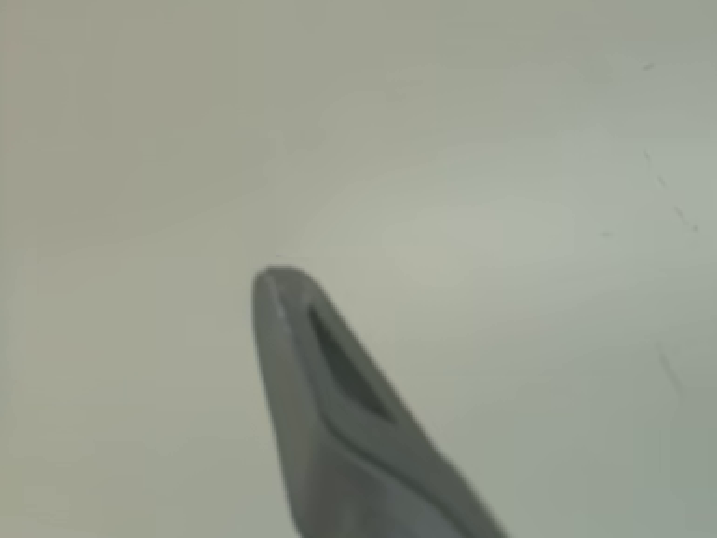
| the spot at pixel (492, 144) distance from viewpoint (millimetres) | 530 |
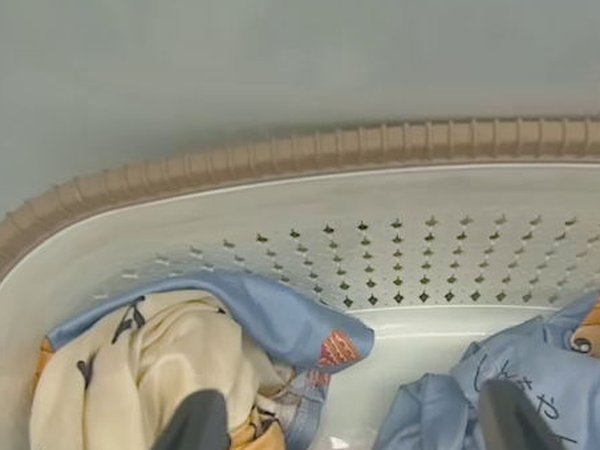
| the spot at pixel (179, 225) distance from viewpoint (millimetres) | 206 |
